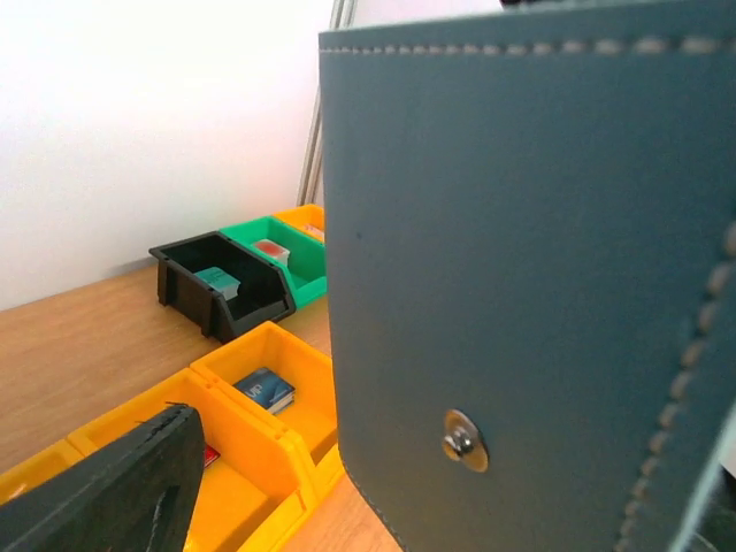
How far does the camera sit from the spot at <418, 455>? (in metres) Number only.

0.082

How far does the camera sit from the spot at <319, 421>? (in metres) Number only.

0.524

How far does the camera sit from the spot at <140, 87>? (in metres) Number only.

0.583

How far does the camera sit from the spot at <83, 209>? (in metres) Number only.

0.592

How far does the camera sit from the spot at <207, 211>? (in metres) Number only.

0.772

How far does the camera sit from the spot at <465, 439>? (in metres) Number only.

0.068

